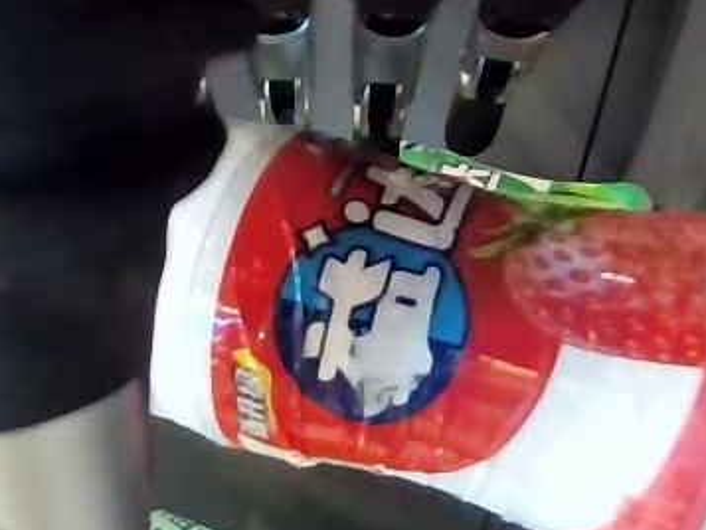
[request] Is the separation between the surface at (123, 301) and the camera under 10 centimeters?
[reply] Yes.
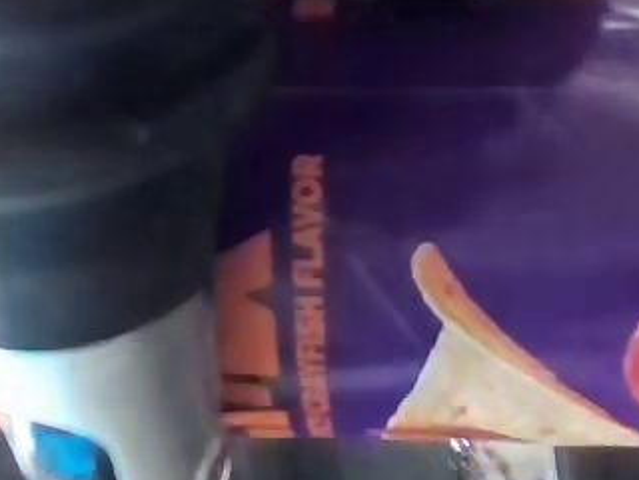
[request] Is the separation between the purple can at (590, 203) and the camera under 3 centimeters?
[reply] No.
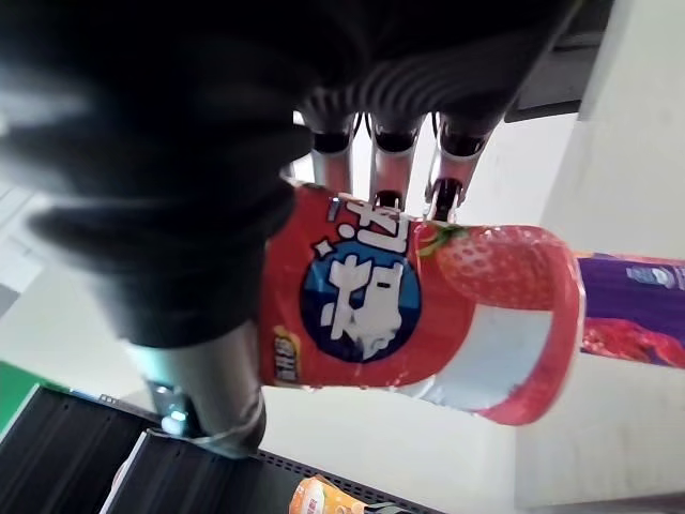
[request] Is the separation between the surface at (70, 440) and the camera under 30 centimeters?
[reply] No.
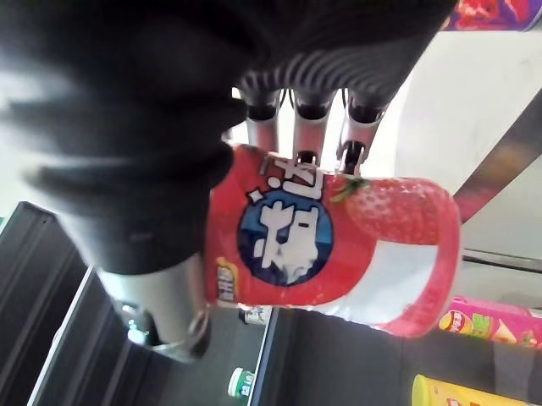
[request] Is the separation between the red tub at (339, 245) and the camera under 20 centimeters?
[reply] Yes.
